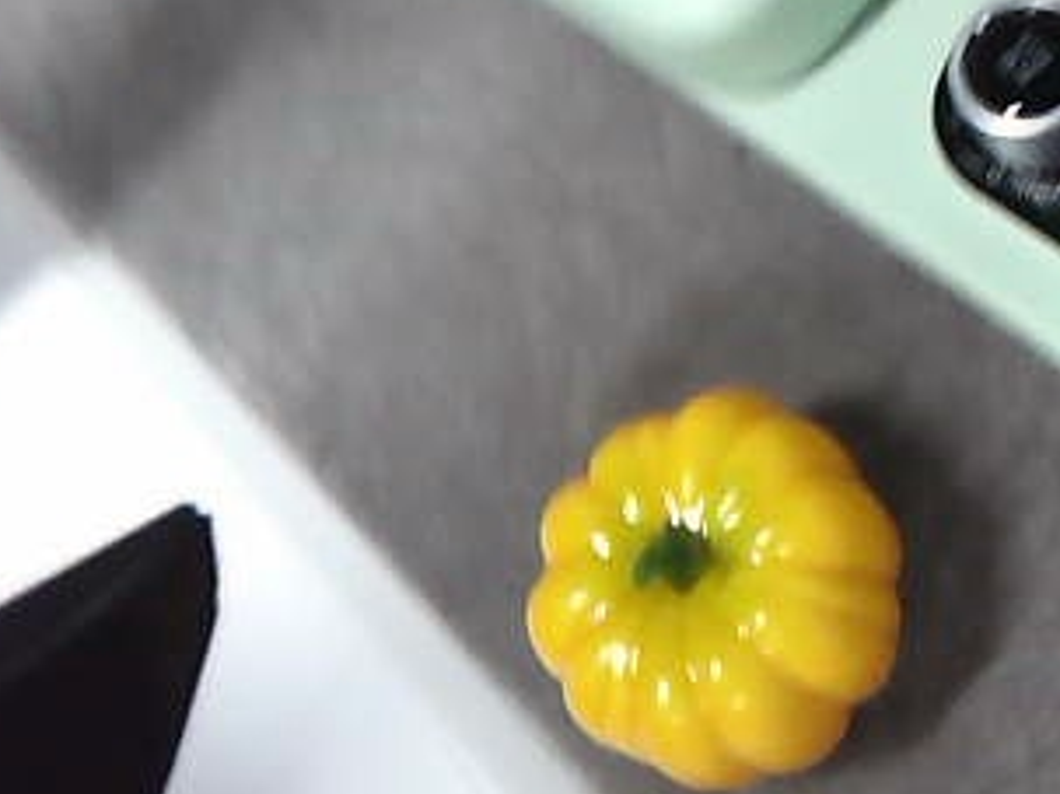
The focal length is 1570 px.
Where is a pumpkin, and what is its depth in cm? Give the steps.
Pixel: (722, 589)
Endpoints: (584, 731), (851, 463)
Span in pixels = sqrt((851 - 584)^2 + (731 - 463)^2) = 378 px
Actual span: about 7.8 cm
Distance = focal length * actual span / span in pixels = 1570 * 7.8 / 378 = 32.4 cm
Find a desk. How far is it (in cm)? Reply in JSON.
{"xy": [488, 180], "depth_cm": 45.3}
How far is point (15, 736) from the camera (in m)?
0.094
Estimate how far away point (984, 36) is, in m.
0.316
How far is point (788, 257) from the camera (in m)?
0.404
